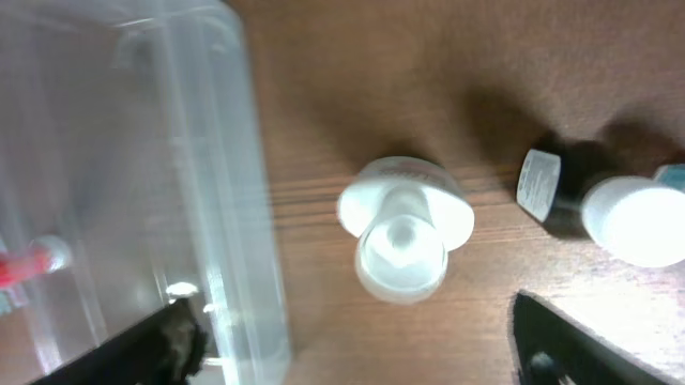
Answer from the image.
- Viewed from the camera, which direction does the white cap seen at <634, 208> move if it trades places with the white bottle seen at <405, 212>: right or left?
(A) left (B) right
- (A) left
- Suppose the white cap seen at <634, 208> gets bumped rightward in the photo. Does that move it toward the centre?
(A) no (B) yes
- (A) no
